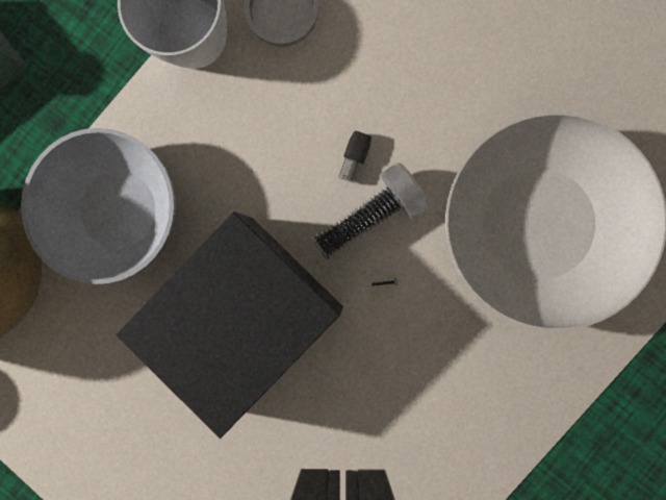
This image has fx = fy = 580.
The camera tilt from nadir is 3 degrees.
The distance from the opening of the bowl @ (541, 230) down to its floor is 0.034 m.
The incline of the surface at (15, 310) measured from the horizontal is 82 degrees.
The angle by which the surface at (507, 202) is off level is 0 degrees.
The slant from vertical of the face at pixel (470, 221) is 59 degrees.
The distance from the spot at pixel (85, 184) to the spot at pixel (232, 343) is 0.170 m.
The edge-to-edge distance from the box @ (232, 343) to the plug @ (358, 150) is 0.064 m.
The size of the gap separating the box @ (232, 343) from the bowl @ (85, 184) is 0.022 m.
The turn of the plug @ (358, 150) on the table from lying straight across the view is 70 degrees.
